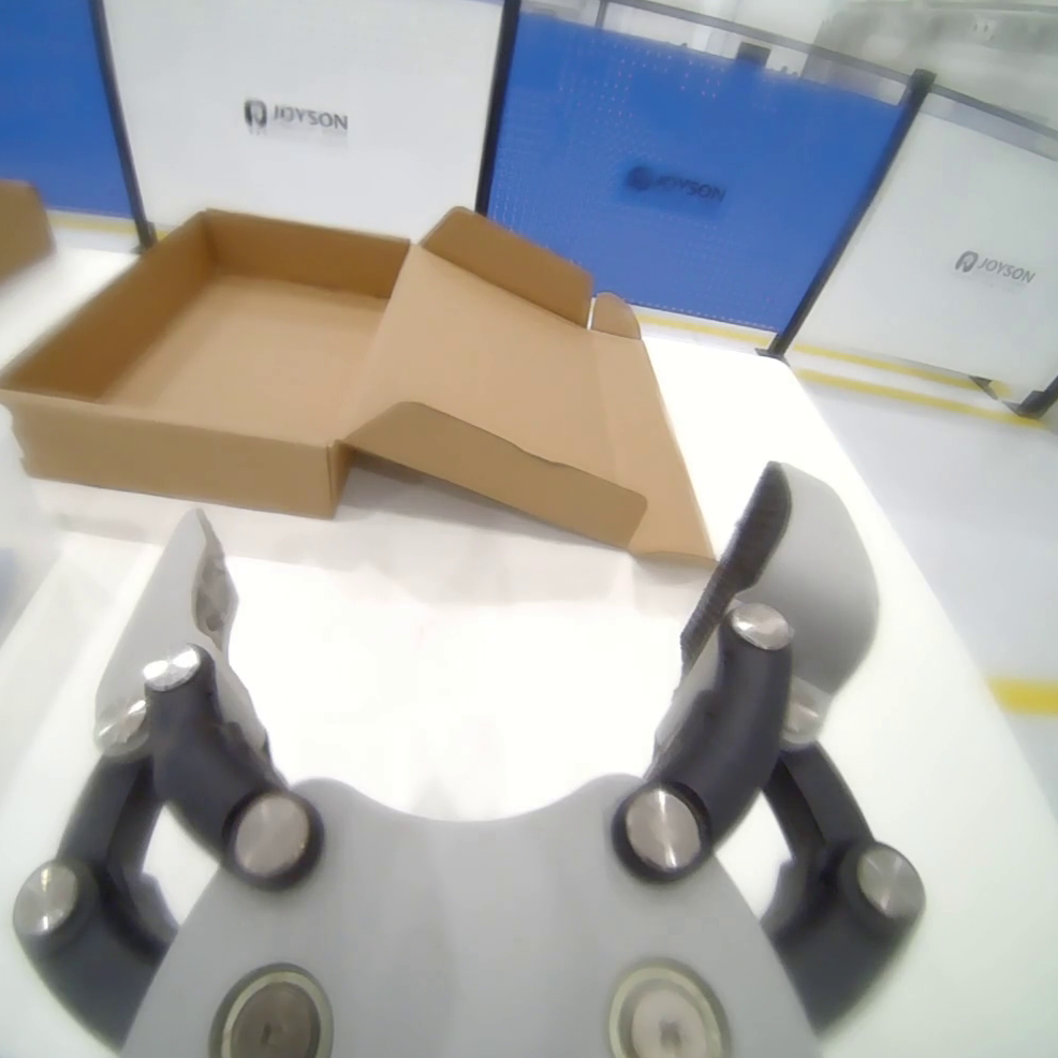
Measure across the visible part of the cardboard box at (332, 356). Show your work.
Actual size ≈ 49.0 cm
Edges: (65, 325), (658, 394)
Apparent size = sqrt((658 - 65)^2 + (394 - 325)^2) = 597 px
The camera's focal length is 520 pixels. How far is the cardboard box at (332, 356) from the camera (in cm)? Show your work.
Depth = focal length * actual size / apparent size = 520 * 49.0 / 597 = 42.7 cm
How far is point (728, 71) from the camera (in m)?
1.757
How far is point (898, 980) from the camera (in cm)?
20.9
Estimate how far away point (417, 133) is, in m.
1.975
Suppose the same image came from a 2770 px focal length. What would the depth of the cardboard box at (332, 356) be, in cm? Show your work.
Depth = focal length * actual size / apparent size = 2770 * 49.0 / 597 = 227.4 cm
